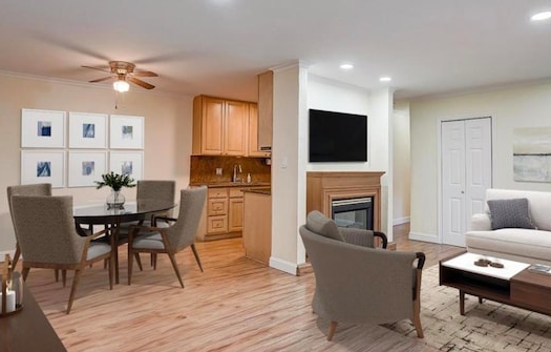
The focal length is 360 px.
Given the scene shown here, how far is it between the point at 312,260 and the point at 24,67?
427 centimetres

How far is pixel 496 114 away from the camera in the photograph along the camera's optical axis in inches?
200

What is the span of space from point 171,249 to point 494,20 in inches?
142

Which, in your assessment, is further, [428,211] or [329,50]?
[428,211]

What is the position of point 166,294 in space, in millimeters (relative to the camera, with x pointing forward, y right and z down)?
(3519, -1041, 1139)

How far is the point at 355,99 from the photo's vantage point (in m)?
5.24

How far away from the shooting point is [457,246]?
5474 mm

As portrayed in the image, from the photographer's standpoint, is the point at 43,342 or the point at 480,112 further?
the point at 480,112

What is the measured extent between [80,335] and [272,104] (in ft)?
9.98

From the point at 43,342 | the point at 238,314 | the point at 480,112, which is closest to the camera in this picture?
the point at 43,342

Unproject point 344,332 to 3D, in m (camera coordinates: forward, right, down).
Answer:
(2.67, 0.53, 1.17)

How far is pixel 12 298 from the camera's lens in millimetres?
1295

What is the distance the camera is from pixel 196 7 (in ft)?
8.88

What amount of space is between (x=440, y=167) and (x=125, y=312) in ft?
16.2

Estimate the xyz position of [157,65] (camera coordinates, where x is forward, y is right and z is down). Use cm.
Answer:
(432, -138, -131)

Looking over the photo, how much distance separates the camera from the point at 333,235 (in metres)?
2.54

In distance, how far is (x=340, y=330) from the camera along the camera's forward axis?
271 centimetres

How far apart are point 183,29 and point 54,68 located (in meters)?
2.32

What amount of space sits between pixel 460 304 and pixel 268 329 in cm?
163

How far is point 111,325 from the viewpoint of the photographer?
9.44 ft

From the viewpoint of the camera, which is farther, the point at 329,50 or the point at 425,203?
the point at 425,203

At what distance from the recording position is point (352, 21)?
9.45 ft

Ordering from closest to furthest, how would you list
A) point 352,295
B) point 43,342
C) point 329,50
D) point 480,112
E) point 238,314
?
point 43,342, point 352,295, point 238,314, point 329,50, point 480,112
